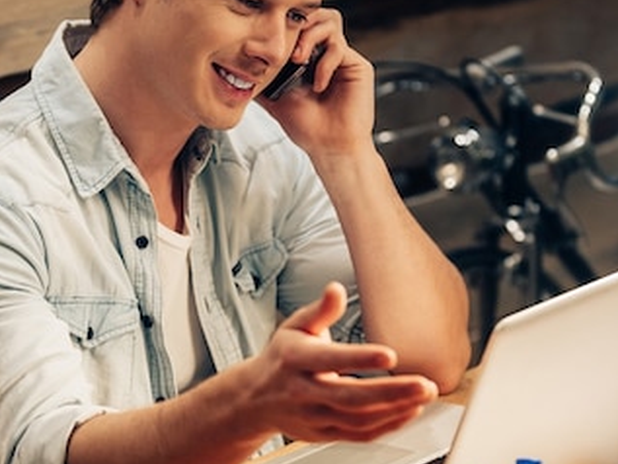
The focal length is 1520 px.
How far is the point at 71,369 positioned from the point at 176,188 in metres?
0.51

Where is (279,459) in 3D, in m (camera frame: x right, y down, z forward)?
(-0.03, 0.26, 1.73)

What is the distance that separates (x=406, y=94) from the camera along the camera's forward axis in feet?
10.1

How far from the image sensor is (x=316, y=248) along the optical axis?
2138 mm

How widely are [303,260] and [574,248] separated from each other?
107cm

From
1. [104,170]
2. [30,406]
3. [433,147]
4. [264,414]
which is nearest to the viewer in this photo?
[264,414]

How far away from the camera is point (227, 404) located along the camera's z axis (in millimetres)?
1304

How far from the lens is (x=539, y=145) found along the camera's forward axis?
9.71 ft

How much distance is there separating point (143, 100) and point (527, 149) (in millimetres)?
1187

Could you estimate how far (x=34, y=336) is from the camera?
5.16ft

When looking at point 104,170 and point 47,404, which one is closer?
point 47,404

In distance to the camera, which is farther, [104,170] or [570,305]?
[104,170]

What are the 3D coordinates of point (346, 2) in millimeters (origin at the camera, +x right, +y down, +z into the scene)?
(71, -438, 2901)

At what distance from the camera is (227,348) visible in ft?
6.59

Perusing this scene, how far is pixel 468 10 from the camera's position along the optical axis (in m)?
3.17

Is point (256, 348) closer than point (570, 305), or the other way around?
point (570, 305)

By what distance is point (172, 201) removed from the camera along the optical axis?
79.2 inches

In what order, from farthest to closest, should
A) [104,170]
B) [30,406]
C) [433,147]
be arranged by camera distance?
[433,147] → [104,170] → [30,406]

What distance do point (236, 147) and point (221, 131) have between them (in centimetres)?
5

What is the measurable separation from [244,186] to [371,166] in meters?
0.17

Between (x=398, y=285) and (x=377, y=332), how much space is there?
68mm

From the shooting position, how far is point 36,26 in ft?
7.75

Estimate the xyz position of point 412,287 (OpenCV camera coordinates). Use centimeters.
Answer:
(13, 7, 198)
